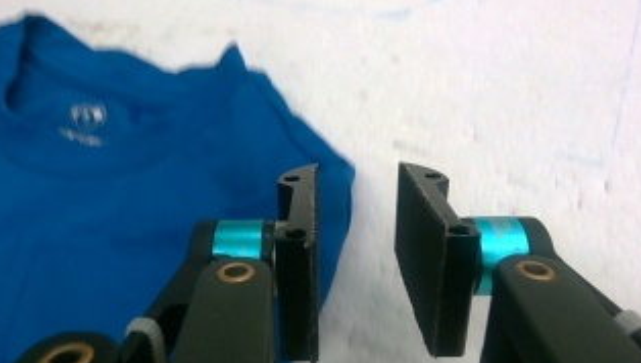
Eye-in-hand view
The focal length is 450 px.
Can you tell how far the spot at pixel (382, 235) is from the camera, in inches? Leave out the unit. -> 5.4
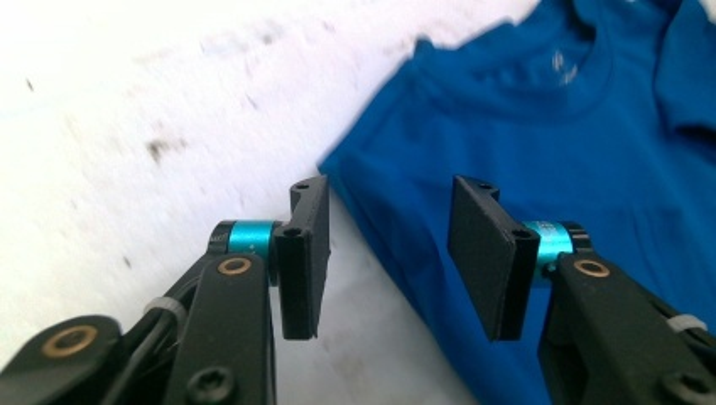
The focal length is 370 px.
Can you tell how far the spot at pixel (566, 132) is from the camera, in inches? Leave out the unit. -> 6.6
